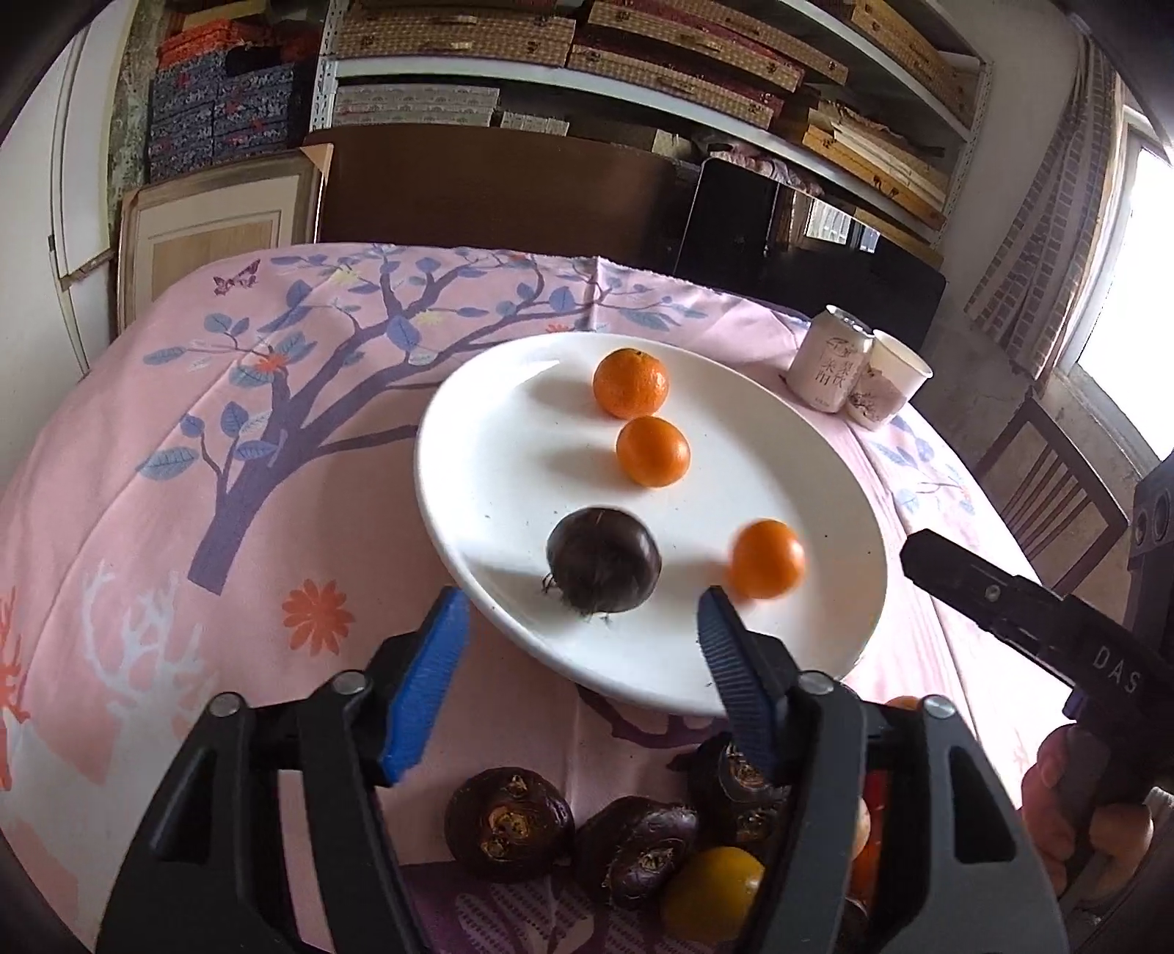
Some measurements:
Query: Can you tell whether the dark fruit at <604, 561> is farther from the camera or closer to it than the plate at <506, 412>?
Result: closer
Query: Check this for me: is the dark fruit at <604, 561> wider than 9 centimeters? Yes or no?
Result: no
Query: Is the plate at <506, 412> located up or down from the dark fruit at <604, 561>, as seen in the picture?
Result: up
